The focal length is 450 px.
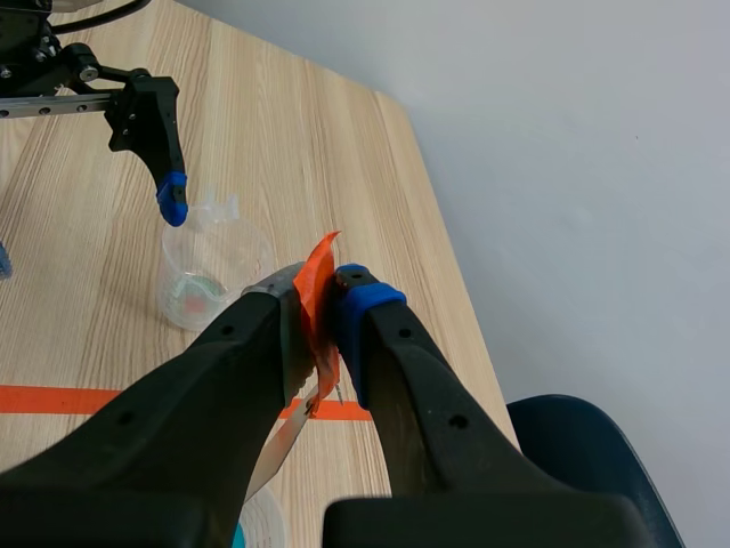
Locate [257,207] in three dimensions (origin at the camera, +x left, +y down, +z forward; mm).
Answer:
(141, -79, 552)

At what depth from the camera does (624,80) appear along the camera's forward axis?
2.483 ft

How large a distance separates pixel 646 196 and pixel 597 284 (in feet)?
0.735

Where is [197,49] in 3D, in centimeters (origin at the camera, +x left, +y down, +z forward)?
(26.4, -33.7, 67.2)

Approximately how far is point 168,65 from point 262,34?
1.331 feet

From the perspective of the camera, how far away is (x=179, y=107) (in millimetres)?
580

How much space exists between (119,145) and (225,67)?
0.460 m

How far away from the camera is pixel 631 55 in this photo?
73.3 centimetres

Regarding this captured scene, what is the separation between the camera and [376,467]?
0.435 metres

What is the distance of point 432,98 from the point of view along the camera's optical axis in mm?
896

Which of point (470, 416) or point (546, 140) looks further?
point (546, 140)

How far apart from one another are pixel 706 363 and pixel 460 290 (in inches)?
28.57

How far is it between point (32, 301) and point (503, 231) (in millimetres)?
868

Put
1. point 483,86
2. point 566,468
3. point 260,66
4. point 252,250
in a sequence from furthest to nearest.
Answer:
1. point 483,86
2. point 260,66
3. point 566,468
4. point 252,250

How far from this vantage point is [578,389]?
3.861ft

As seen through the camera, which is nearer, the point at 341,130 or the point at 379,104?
the point at 341,130

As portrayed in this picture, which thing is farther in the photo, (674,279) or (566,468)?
(674,279)

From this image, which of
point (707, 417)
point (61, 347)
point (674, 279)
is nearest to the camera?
point (61, 347)

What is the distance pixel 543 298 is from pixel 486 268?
15.2 cm

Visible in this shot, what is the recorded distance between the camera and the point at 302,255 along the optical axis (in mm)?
545

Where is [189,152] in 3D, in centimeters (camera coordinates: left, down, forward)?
(22.3, -14.6, 54.4)

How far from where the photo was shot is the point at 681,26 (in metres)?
0.688

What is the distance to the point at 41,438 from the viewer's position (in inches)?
12.30
